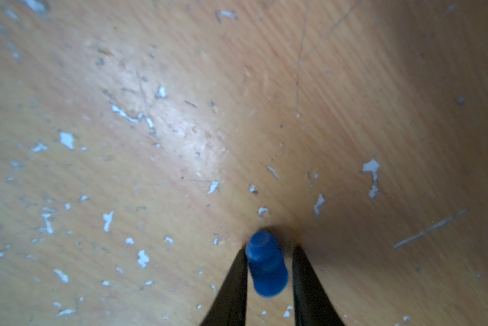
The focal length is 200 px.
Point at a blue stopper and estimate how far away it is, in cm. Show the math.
Pixel: (267, 268)
Opposite edges: (249, 268), (283, 259)
Size in pixels = √((283 − 249)² + (268 − 259)²) = 35 px
Physical size ≈ 1.5 cm
Distance from the camera = focal length × physical size / size in pixels = 200 × 1.5 / 35 = 8.6 cm
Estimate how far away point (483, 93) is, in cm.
6.3
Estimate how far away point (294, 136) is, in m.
0.070
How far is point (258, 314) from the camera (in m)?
0.111
